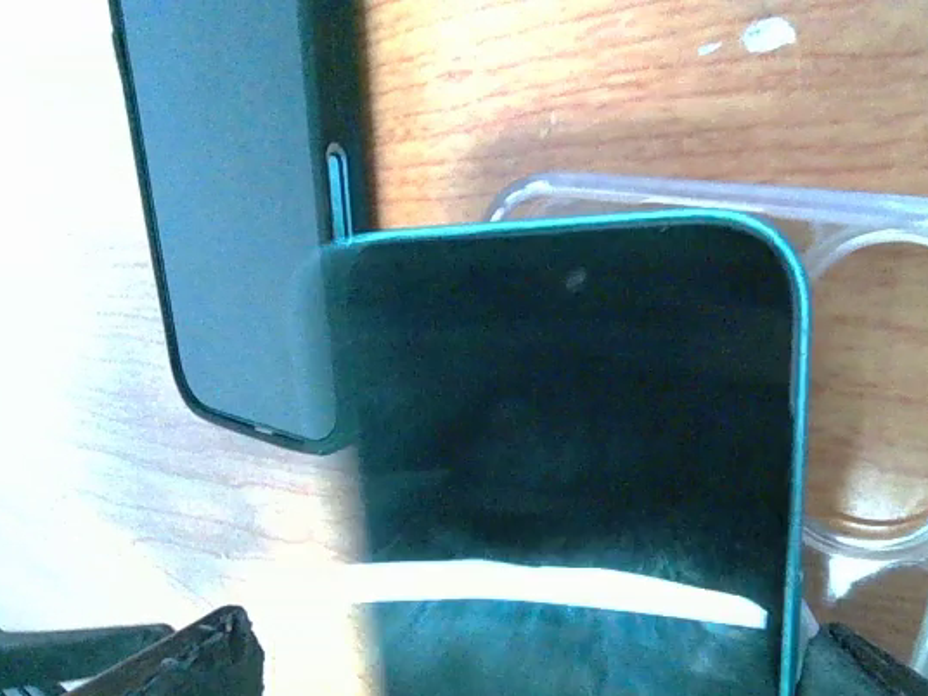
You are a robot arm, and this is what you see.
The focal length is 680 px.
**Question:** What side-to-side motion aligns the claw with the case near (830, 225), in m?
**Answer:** right 0.037 meters

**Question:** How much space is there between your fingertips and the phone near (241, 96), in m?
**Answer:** 0.117 meters

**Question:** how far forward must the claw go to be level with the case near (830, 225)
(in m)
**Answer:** 0.018 meters

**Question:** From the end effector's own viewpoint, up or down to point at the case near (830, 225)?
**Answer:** up

